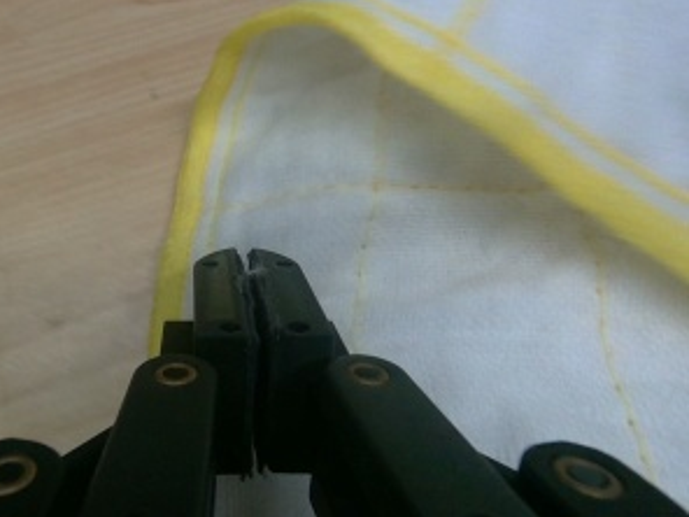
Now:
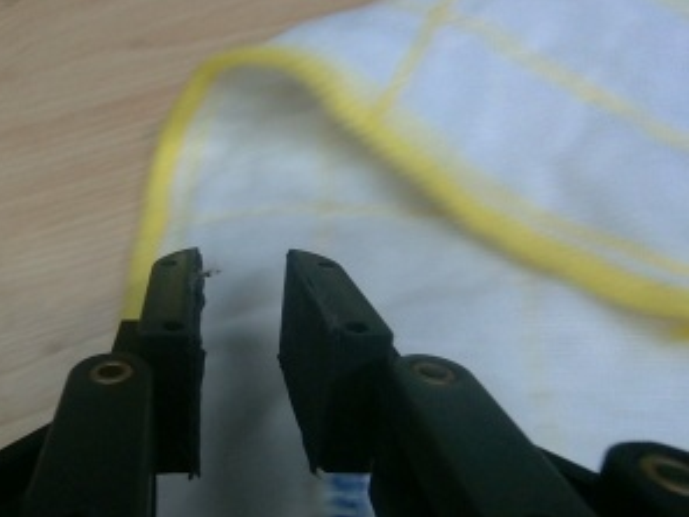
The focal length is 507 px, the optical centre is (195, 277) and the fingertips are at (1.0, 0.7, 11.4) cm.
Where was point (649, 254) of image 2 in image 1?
out of view
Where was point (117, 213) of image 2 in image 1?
[121, 180]
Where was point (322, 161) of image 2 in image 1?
[369, 133]
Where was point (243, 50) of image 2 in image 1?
[278, 9]
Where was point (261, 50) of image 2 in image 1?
[300, 7]
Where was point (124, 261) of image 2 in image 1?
[139, 239]
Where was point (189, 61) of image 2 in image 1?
[197, 18]
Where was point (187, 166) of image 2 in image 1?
[222, 148]
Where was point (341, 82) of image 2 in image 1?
[394, 30]
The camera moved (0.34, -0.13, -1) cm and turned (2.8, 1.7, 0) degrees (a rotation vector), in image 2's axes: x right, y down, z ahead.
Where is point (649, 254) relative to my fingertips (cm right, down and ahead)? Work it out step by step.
Match in image 1: out of view, so can't triangulate
Depth ≈ 11.9 cm
Right of the camera ≈ 10.8 cm
Down from the camera ≈ -0.6 cm
From the fingertips = (right, down, depth) - fingertips = (10.8, -0.6, 11.9) - (1.0, 0.7, 11.4) = (9.8, -1.3, 0.5) cm
Between the fingers? no
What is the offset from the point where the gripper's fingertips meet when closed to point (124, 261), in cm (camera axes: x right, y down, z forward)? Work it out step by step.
Match in image 1: (139, 239)
Lens distortion: small
Without the rotation = (139, 239) rotated by (-2.8, -1.7, 0) degrees = (124, 264)
Disparity in y = 264 - 261 = 3 px, too small to triangulate
Depth ≈ 13.6 cm
Right of the camera = (x - centre x) · depth / focal length = (124 - 195) · 13.6 / 507 = -1.9 cm
Down from the camera = (y - centre y) · depth / focal length = (261 - 277) · 13.6 / 507 = -0.4 cm
From the fingertips = (right, down, depth) - fingertips = (-1.9, -0.4, 13.6) - (1.0, 0.7, 11.4) = (-2.9, -1.1, 2.2) cm
Between the fingers? no
